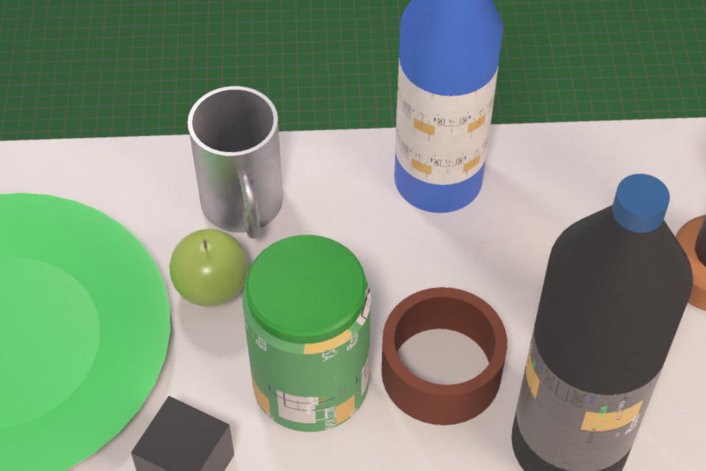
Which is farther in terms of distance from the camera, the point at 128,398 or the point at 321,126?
the point at 321,126

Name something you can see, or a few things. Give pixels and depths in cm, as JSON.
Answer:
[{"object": "jar", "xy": [308, 332], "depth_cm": 90.3}, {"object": "mug", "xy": [239, 171], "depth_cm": 104.9}]

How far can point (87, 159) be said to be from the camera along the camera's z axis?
1168mm

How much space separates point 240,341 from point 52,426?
0.518ft

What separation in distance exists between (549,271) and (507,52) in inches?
50.68

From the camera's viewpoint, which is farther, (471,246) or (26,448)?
(471,246)

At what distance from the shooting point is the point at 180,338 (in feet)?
3.497

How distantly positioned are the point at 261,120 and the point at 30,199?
20.5 cm

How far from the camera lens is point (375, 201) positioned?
1.142 m

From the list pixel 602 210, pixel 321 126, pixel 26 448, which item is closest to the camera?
pixel 602 210

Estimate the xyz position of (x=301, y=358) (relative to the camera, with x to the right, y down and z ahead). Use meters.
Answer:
(-0.035, 0.084, 0.921)

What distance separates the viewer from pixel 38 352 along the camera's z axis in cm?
105.4

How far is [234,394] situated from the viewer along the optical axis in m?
1.038

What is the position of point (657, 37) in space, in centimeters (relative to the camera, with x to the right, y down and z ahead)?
(47.1, -30.5, 208.7)

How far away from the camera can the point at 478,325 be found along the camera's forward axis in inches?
41.04

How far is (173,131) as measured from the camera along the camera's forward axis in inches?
77.96

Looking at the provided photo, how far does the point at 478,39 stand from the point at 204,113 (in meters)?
0.239

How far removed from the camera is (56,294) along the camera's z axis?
3.558 feet
